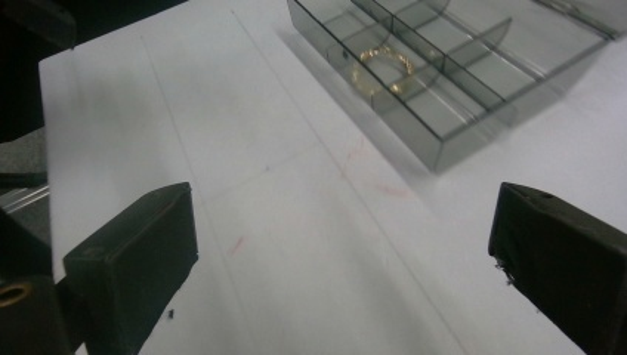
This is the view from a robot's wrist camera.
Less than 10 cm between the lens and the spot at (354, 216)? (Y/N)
N
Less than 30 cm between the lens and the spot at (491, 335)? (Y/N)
Y
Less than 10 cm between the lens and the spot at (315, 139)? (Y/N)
N
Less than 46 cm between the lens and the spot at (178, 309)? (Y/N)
Y
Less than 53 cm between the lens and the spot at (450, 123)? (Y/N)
Y
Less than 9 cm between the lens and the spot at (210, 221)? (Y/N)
N
